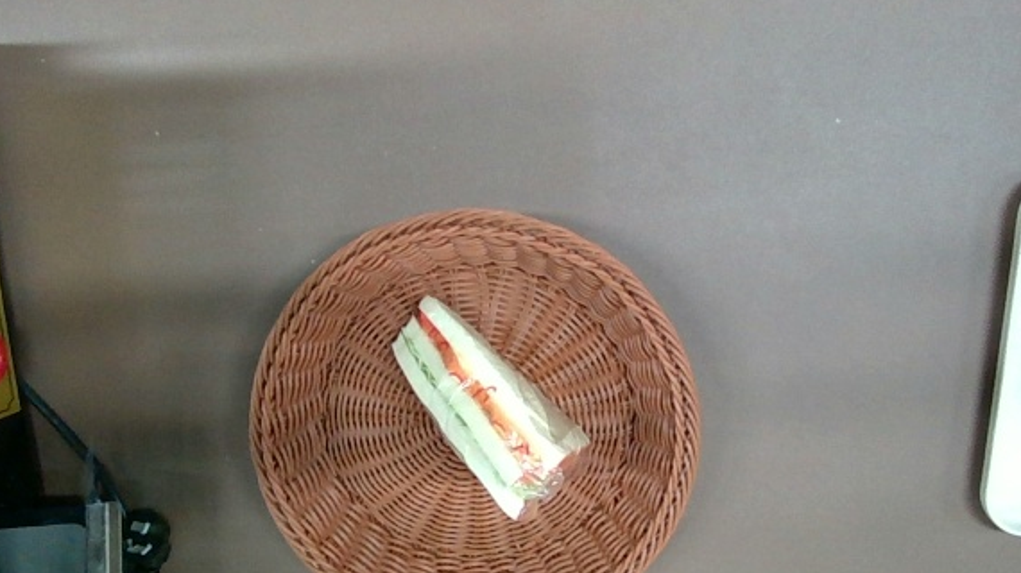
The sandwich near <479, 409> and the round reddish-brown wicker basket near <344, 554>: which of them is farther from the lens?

round reddish-brown wicker basket

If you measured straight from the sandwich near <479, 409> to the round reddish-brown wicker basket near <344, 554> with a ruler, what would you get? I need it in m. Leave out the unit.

0.18

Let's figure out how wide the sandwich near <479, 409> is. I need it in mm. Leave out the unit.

55

